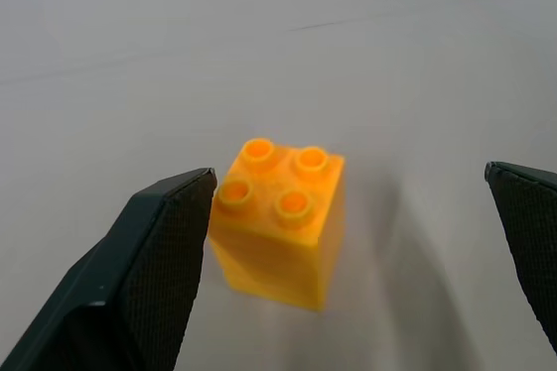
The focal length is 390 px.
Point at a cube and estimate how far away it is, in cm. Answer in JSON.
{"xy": [282, 221], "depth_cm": 10.3}
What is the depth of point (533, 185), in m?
0.080
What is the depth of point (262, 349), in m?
0.117
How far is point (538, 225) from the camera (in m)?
0.077
